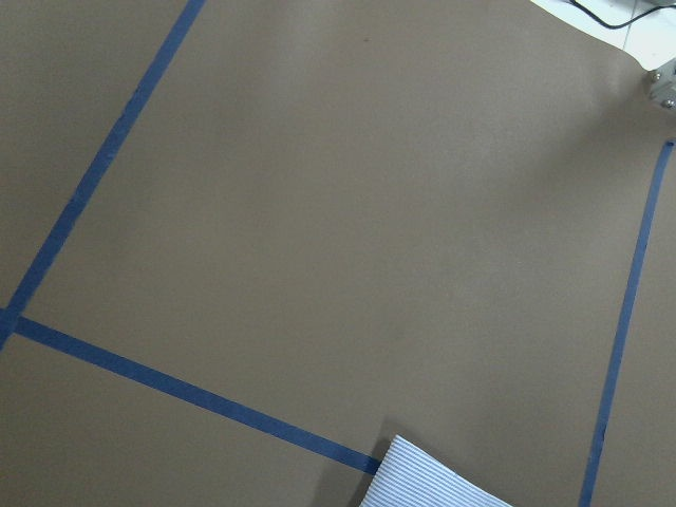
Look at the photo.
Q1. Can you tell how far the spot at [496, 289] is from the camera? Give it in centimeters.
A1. Close to 36 cm.

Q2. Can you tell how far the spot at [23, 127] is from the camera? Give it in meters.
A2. Somewhere near 0.30 m.

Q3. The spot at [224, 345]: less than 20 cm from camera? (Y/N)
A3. N

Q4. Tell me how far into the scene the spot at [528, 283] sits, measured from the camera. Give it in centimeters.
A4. About 37 cm from the camera.

